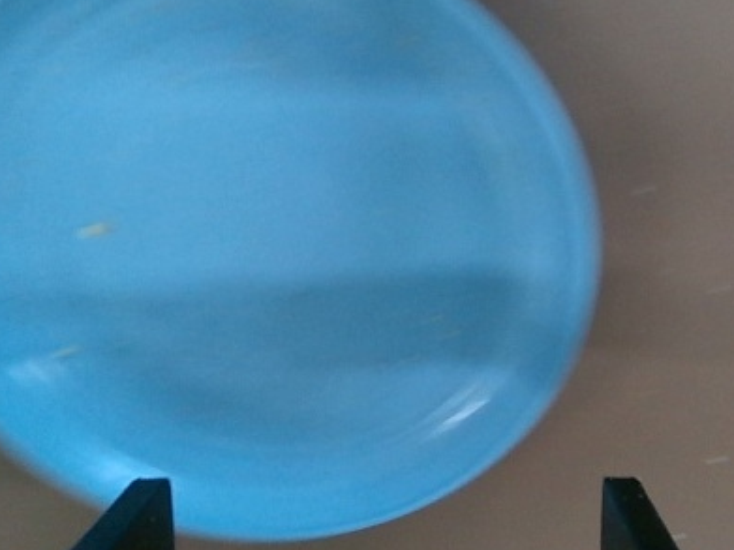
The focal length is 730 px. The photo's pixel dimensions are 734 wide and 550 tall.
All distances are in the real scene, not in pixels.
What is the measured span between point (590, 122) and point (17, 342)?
0.193 meters

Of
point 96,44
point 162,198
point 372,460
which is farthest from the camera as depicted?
point 372,460

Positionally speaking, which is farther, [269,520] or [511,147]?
[269,520]

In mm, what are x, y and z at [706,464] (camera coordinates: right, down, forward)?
(133, 74, 278)

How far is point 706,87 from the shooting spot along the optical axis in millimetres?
211

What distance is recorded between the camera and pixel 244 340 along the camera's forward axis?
24.7 cm

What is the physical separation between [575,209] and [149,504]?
13.2 centimetres

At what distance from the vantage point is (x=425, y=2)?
182 mm

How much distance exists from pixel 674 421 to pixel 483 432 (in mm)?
81

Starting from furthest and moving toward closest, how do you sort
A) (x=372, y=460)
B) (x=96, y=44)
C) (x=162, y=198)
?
(x=372, y=460) → (x=162, y=198) → (x=96, y=44)

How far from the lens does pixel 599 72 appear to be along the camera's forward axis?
210 millimetres

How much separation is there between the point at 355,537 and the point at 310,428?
6.4cm

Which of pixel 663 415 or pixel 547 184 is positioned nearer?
pixel 547 184

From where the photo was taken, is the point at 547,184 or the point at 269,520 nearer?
the point at 547,184

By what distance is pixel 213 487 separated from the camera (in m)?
0.261

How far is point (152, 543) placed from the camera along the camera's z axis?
14.8 centimetres

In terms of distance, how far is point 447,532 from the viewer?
0.967ft

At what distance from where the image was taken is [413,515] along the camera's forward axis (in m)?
0.291

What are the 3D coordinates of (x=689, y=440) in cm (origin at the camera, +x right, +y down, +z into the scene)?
(12.4, 6.3, 27.3)

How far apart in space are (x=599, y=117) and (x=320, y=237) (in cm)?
9.5

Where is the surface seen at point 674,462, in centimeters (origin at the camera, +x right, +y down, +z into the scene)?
(12.0, 7.3, 27.8)

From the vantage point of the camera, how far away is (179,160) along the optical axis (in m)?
0.220
